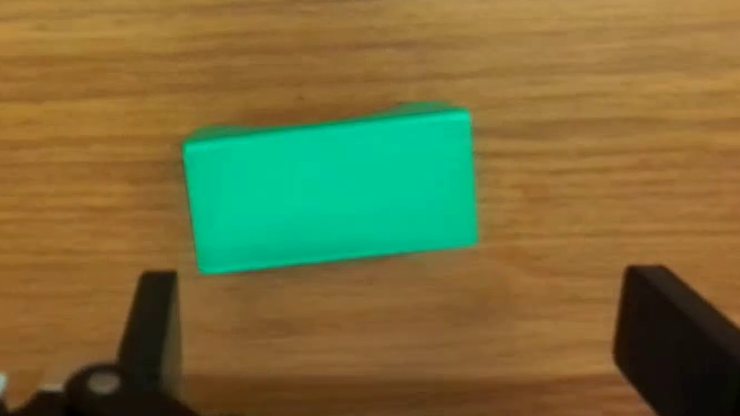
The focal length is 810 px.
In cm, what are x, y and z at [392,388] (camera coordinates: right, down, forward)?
(0.5, 4.6, 21.0)

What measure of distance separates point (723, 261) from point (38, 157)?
6.68 inches

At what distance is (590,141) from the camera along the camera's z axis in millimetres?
203

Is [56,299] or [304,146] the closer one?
[304,146]

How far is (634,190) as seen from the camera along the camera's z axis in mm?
206

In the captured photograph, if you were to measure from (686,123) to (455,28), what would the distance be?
2.37 inches

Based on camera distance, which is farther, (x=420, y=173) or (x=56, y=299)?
(x=56, y=299)

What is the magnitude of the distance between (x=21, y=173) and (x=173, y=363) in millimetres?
81

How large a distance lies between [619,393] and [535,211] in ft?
0.176

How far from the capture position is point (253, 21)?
187 millimetres

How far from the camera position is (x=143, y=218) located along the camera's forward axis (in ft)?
0.634

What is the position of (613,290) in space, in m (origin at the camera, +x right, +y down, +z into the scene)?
(0.060, 0.021, 0.211)

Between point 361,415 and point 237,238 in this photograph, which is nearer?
point 237,238

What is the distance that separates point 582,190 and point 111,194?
0.114 meters

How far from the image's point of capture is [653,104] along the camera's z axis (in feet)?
0.664

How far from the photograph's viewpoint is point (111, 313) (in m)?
0.197

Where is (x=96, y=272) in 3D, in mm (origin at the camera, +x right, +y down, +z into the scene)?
(-68, 16, 195)

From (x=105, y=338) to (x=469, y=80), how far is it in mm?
110

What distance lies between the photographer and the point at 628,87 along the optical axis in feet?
0.659

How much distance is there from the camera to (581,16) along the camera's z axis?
0.646 feet

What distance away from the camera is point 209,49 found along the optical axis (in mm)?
187
